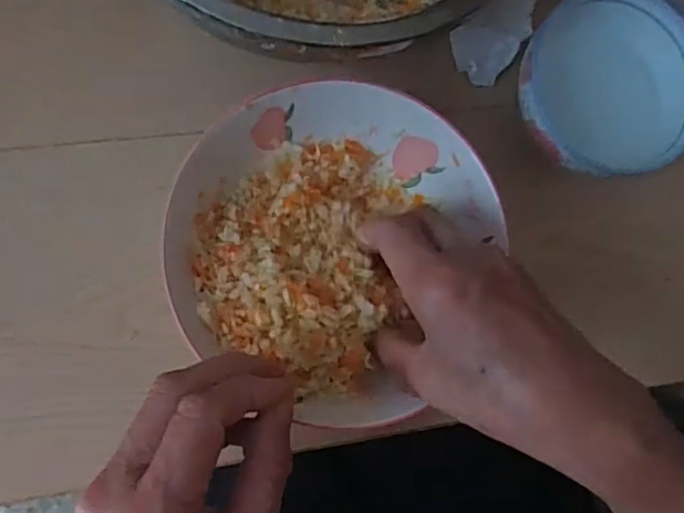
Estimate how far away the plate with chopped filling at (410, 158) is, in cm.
33.5
